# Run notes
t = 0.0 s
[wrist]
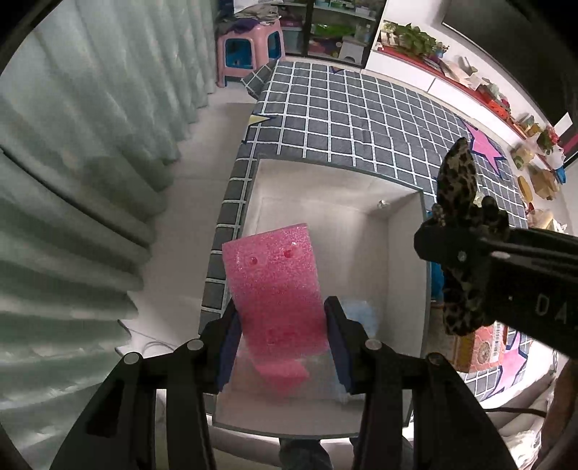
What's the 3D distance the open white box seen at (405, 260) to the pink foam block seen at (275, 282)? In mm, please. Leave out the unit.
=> 219
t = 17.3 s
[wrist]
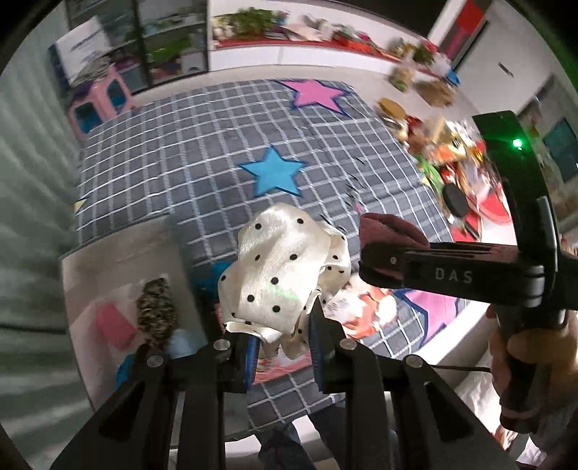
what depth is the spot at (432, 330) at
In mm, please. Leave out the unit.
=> 345
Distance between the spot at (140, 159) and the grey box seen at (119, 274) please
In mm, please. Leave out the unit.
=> 242
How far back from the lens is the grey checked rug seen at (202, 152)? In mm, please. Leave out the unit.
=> 394
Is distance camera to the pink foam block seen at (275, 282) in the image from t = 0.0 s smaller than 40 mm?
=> nope
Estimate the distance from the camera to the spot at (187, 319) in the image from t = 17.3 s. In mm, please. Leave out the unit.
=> 295
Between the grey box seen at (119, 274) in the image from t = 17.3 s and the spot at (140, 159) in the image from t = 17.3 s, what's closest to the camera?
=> grey box seen at (119, 274) in the image from t = 17.3 s
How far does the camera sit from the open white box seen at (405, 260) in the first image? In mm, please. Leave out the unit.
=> 254
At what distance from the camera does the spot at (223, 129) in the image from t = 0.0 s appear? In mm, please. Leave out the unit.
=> 1022
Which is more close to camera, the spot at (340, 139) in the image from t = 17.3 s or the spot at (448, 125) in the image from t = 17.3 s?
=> spot at (340, 139) in the image from t = 17.3 s
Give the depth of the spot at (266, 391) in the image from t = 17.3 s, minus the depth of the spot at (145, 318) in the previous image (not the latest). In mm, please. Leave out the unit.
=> -480
